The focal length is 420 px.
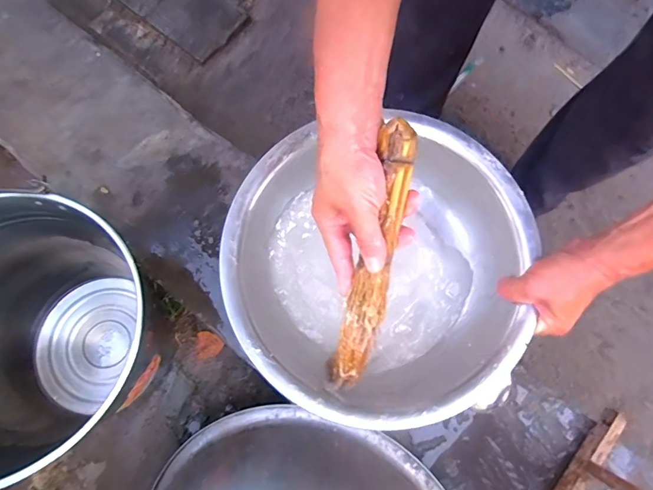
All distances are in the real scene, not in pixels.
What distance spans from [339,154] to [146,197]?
48.6 cm

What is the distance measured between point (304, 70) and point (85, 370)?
2.707 feet

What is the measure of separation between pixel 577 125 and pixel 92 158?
781mm

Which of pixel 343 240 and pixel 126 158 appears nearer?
pixel 343 240

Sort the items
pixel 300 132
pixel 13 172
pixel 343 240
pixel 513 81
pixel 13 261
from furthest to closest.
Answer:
pixel 513 81, pixel 13 172, pixel 13 261, pixel 300 132, pixel 343 240

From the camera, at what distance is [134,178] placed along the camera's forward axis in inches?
27.41

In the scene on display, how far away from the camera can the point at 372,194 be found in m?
0.31

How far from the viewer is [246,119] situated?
40.93 inches

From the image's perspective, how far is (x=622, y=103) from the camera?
0.57 m

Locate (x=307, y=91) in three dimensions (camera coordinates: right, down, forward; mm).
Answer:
(-46, -381, 1051)

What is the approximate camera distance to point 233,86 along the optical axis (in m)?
1.05

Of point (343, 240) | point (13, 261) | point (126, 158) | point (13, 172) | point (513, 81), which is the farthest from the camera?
point (513, 81)

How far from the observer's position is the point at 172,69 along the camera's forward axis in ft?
3.57

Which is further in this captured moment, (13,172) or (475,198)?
(13,172)

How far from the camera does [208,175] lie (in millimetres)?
698

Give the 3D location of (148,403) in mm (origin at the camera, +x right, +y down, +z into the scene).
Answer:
(-314, 281, 749)

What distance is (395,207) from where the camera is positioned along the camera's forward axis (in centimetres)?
33.1

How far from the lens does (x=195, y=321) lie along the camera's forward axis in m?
0.77

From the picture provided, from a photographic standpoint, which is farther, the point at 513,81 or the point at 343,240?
the point at 513,81

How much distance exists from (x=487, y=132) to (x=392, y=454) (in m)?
0.78

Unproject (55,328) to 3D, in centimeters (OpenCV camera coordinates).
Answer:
(-48.4, 15.0, 75.5)

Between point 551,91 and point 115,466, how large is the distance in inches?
49.23

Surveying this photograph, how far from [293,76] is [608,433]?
0.96 meters
